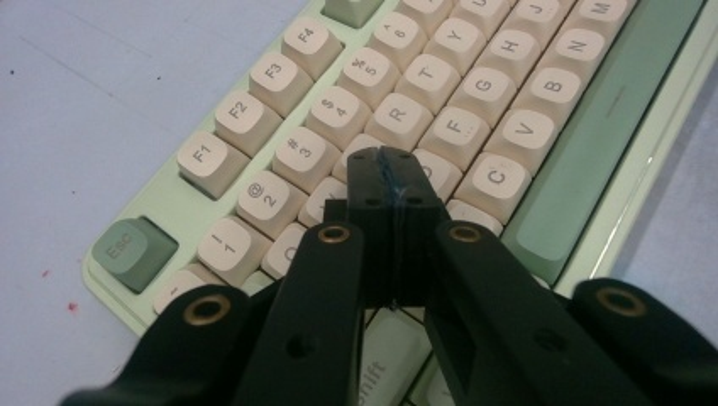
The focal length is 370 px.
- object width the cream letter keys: 1.6 cm
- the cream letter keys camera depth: 11.6 cm
